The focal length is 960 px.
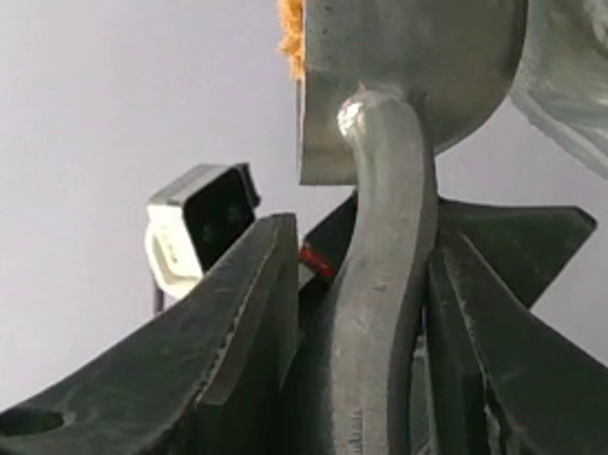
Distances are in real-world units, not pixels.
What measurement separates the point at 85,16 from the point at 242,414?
2.383 ft

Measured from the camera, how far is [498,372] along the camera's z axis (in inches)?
3.46

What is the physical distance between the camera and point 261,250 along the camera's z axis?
0.131 meters

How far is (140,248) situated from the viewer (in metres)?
0.820

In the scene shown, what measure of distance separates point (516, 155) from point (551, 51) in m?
0.498

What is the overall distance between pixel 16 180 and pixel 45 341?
5.50 inches

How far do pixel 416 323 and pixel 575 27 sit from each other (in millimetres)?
248

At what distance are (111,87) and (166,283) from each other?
0.375m

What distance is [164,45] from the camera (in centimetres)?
78.2

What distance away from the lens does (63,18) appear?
2.541ft

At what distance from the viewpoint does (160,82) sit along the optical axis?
0.788 m

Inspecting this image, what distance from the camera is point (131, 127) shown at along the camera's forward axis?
0.796m

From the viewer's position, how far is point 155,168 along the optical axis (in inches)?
31.55

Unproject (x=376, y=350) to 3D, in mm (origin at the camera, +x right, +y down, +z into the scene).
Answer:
(9, 15, 118)

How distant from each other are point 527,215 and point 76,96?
0.481m

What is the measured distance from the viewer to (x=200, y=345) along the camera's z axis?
9.8cm

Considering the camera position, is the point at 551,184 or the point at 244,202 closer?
the point at 244,202

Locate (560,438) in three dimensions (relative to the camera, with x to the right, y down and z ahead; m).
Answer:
(0.019, 0.015, 0.069)

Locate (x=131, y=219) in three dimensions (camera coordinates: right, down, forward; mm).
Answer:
(-142, -8, 813)
